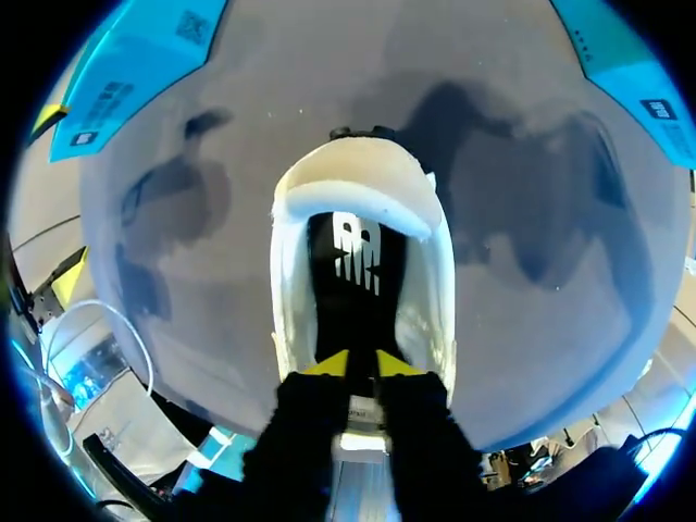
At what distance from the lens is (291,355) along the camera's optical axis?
0.113m

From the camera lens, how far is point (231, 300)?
215mm

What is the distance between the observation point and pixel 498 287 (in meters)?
0.180

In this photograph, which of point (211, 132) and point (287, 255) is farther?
point (211, 132)

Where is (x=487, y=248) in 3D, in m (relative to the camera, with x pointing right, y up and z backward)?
(0.102, 0.016, -0.169)

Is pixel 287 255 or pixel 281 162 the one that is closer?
pixel 287 255

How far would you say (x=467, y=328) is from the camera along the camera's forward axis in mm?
198

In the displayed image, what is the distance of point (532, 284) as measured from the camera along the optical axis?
0.575 ft

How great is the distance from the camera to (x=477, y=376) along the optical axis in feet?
0.725

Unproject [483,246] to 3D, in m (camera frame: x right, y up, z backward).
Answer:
(0.098, 0.017, -0.169)

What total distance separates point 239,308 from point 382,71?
258 millimetres

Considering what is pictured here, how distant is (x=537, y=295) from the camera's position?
0.586 ft

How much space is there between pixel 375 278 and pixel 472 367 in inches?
6.68

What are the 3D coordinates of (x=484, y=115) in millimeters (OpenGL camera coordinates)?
(94, 118, -131)

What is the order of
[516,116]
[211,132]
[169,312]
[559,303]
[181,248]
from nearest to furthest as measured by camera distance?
[516,116], [211,132], [559,303], [181,248], [169,312]

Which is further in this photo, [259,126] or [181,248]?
[181,248]

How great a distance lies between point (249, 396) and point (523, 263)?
0.392 m

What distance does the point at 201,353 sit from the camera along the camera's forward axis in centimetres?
26.0

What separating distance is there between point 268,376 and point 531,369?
13.34 inches

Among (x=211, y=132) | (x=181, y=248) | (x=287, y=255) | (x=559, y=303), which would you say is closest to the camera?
(x=287, y=255)

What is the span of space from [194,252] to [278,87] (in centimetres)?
18.6

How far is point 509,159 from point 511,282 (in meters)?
0.107

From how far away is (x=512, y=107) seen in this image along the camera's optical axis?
0.123 metres
